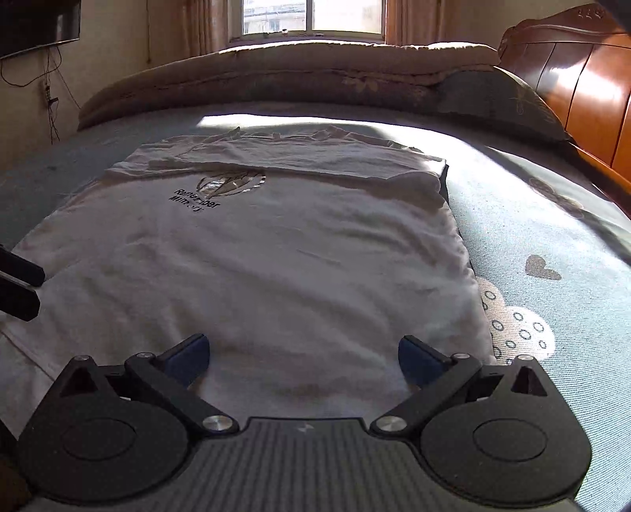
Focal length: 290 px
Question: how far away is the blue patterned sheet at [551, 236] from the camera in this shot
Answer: Approx. 23.2 cm.

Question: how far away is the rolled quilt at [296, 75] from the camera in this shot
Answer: Approx. 81.7 cm.

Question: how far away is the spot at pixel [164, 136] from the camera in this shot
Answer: Approx. 52.0 cm.

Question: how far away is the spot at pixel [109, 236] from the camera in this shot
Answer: Approx. 23.1 cm.

